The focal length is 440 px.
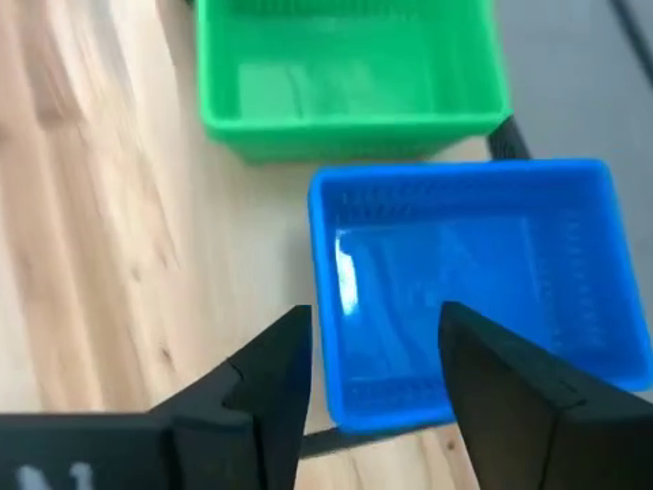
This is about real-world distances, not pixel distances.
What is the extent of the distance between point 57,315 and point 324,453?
0.839ft

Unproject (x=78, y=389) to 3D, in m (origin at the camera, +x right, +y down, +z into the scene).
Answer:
(-0.204, 0.119, 0.362)

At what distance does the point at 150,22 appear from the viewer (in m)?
0.441

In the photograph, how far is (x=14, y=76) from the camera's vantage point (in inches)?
16.08

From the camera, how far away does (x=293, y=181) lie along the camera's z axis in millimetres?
428

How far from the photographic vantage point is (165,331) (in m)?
0.382

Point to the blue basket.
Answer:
[479,272]

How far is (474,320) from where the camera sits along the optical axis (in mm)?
94

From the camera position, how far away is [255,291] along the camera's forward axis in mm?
401

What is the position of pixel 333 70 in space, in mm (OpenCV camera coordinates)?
(7, -168, 424)

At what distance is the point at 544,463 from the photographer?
6.1 cm

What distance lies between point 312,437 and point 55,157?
1.114ft

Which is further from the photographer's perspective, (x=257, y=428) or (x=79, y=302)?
(x=79, y=302)

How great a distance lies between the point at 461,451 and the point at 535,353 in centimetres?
37.3

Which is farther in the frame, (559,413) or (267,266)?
(267,266)

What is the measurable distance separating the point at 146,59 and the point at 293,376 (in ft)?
1.456

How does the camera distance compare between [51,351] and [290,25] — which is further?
[290,25]

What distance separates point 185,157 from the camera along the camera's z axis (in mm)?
417
